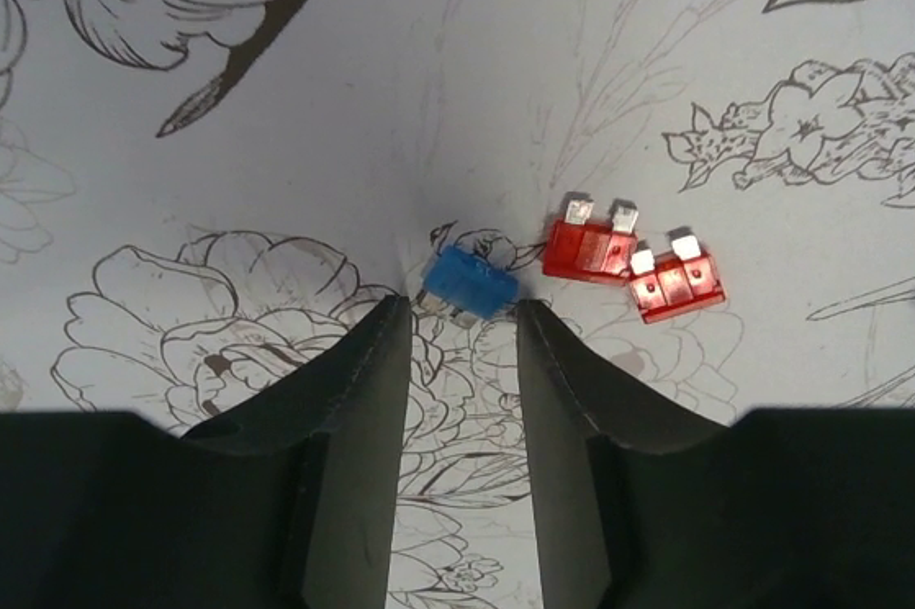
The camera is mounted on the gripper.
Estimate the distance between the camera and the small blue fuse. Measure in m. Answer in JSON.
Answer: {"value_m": 0.145}
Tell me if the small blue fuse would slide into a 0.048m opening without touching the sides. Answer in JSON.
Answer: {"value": true}
